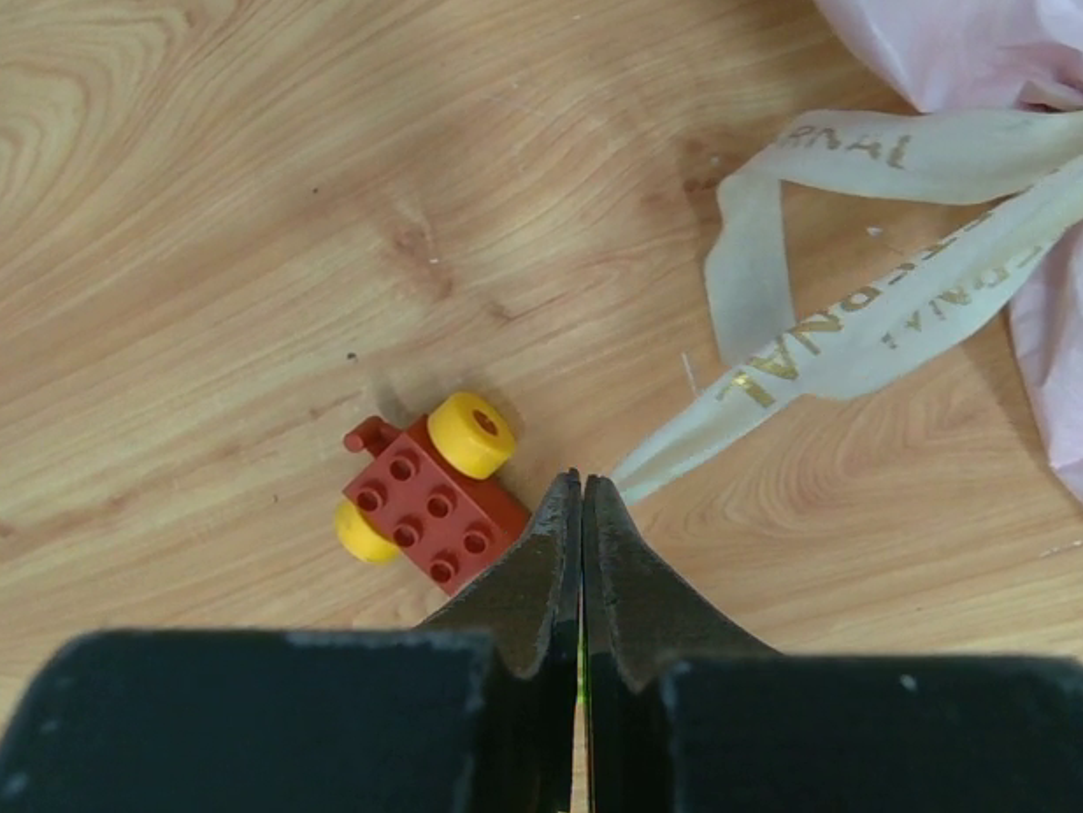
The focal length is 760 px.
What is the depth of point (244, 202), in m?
0.24
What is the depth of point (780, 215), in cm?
22.4
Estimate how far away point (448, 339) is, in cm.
24.9
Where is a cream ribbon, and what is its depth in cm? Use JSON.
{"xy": [983, 155], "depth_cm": 16.1}
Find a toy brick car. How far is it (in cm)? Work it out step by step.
Pixel: (425, 508)
Edge pixels: (335, 527), (496, 481)
Apparent size = sqrt((496 - 335)^2 + (527 - 481)^2) = 167 px
True size ≈ 5.4 cm
Depth = focal length * true size / apparent size = 760 * 5.4 / 167 = 24.6 cm
